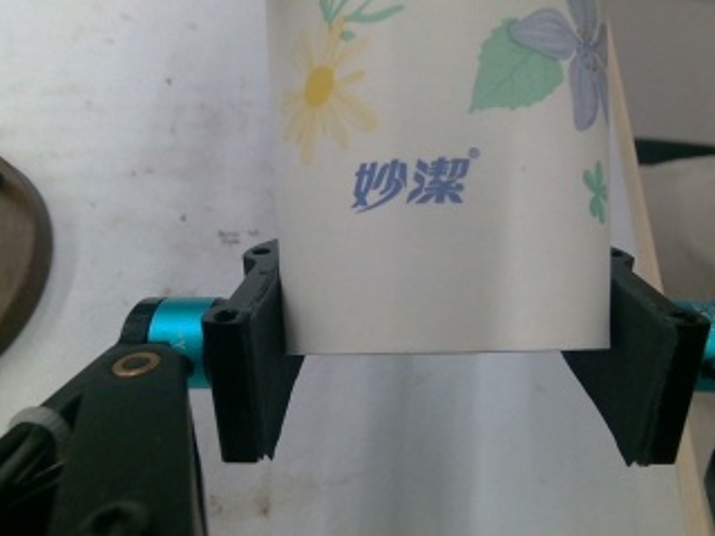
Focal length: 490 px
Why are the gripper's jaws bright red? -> The gripper's jaws are actually black, not red.
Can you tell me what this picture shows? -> A gripper with black jaws holds a white paper cup printed with flowers and blue Chinese characters above a pale, slightly marked surface.
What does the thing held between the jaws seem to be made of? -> It seems to be made of paper.
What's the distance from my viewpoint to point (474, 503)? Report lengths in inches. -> 6.2 in
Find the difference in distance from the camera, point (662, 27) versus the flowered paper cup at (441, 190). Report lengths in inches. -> 36.3 in
